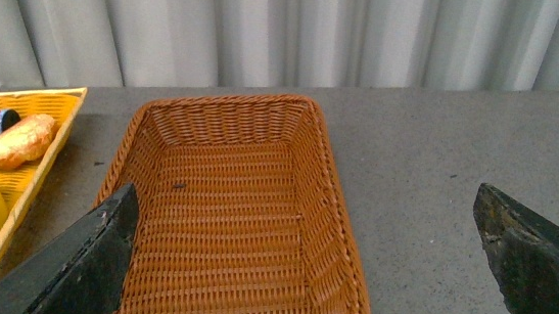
- How far does the arm still need to advance before the fingertips are even with the basket at [336, 189] (inches)?
- 9.0 in
- How far must I translate sideways so my jaws align with the basket at [336, 189] (inches)?
- right 2.4 in
